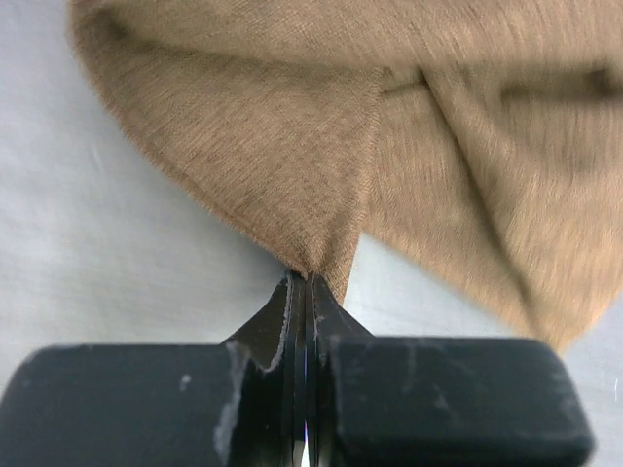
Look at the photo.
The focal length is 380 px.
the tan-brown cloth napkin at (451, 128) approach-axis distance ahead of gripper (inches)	2.0
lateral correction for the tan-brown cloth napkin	right
